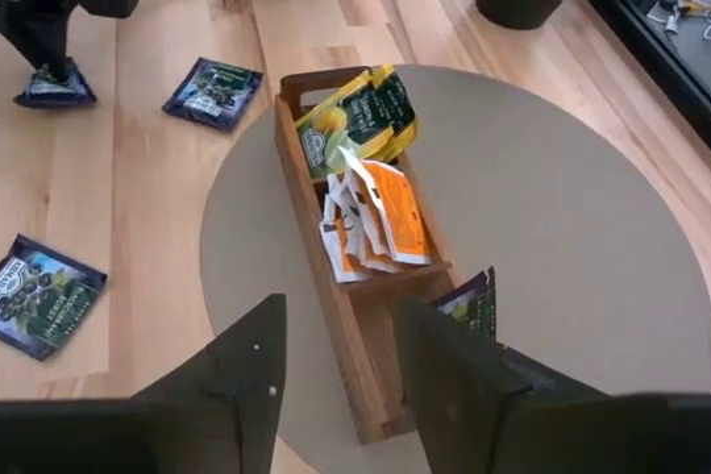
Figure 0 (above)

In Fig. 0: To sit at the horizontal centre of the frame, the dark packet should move right.
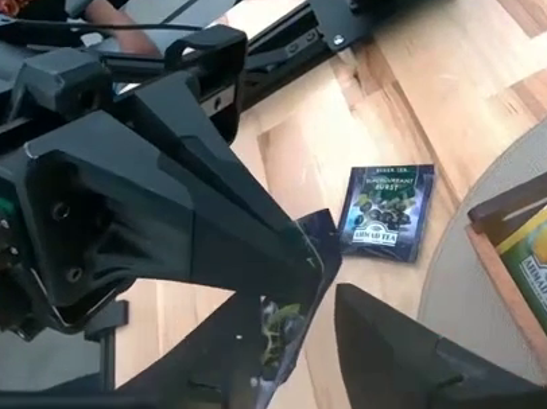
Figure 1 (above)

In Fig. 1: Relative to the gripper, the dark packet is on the right.
